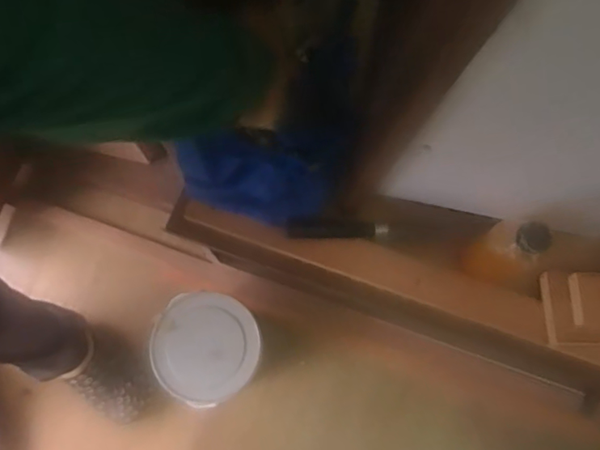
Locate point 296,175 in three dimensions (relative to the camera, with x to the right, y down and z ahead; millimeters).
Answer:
(-4, -59, 648)

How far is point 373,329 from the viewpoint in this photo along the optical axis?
1.047 metres

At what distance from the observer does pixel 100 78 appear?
0.885 ft

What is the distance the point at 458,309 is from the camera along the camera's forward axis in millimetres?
654

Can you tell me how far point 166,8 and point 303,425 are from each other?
921 mm

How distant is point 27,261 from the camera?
1.124 meters

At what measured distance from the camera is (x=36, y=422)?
1.058 metres

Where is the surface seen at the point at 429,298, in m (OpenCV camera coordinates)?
(0.155, 0.088, 0.654)

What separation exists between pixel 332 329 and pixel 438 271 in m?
0.434

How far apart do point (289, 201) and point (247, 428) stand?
59.7 cm

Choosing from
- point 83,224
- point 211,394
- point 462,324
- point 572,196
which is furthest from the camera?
point 83,224

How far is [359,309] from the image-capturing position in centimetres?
104.5

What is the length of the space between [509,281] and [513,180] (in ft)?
0.396

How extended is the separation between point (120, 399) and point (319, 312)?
1.309ft

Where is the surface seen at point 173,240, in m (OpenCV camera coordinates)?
(-0.254, 0.032, 1.097)

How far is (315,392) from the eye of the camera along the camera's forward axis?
107.5 centimetres

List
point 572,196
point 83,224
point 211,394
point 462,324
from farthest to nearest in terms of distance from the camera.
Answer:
point 83,224, point 462,324, point 211,394, point 572,196

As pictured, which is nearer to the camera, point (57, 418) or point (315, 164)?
point (315, 164)

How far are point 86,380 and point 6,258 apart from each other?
0.331 m

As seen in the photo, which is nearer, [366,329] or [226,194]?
[226,194]

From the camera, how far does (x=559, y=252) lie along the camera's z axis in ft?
2.173

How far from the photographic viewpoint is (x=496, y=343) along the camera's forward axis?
1.001 metres

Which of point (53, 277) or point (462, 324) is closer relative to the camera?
point (462, 324)
